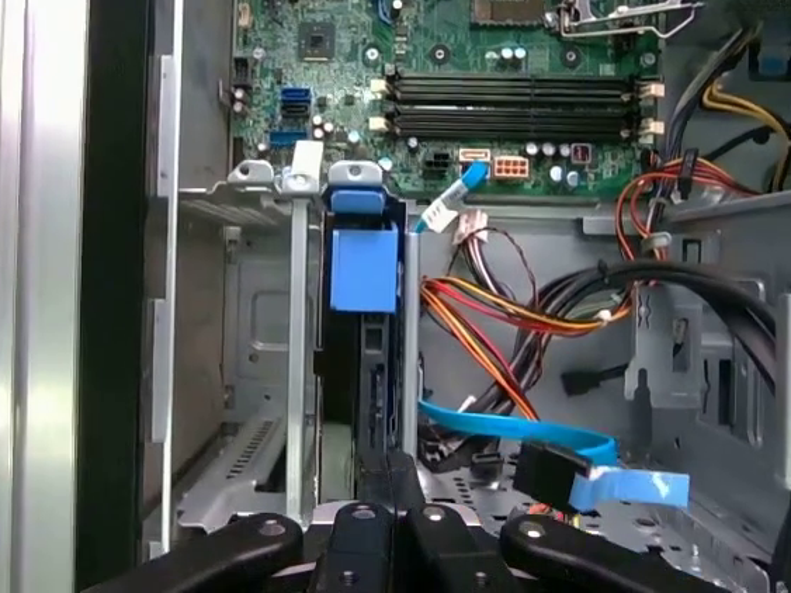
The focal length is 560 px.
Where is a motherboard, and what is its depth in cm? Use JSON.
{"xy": [403, 44], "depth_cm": 32.0}
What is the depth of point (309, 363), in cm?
18.5
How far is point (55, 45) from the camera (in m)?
0.35
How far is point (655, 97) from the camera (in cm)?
30.6
